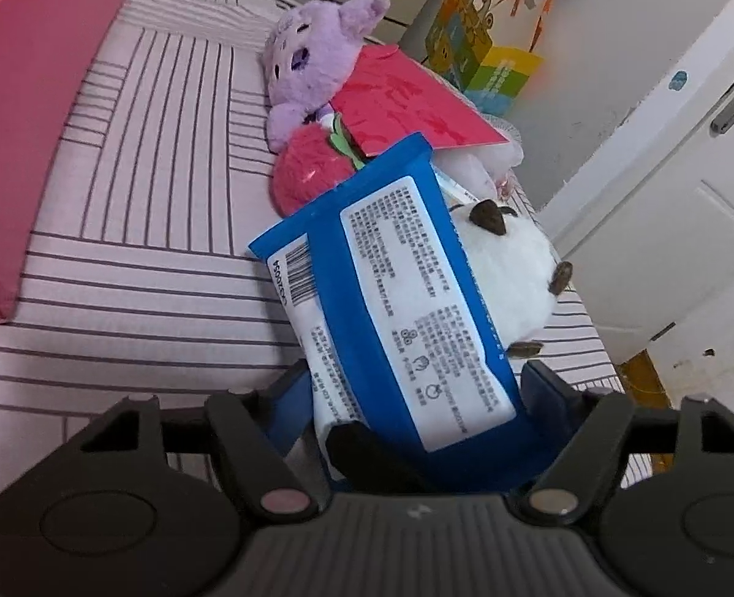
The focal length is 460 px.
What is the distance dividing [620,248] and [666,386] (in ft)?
2.815

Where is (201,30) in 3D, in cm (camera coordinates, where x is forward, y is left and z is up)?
(28.7, 13.1, 19.7)

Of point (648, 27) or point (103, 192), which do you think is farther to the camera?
point (648, 27)

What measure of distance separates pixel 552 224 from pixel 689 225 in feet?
1.263

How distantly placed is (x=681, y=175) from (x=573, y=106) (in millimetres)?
256

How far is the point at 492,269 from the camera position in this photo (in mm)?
185

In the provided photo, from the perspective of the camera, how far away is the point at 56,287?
147mm

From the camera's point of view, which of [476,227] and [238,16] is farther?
[238,16]

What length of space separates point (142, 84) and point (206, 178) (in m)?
0.086

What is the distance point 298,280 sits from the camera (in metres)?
0.169

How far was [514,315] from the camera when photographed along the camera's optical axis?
0.616 feet

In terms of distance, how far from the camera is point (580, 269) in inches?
33.73

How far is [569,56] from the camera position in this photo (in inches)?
24.70

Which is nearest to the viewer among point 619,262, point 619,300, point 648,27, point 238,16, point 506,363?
point 506,363

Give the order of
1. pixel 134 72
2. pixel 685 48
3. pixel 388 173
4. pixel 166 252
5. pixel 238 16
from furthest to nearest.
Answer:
pixel 685 48
pixel 238 16
pixel 134 72
pixel 166 252
pixel 388 173

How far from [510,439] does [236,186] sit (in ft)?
0.578

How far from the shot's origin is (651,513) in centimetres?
5.1

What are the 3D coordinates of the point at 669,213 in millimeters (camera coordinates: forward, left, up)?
(751, -594, 160)

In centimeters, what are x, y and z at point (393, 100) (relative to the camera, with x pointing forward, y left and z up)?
(26.5, -1.4, 12.3)

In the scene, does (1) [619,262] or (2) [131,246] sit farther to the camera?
(1) [619,262]

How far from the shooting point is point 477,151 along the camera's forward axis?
254mm

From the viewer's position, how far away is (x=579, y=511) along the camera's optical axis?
54 mm

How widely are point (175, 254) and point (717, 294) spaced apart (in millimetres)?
1568
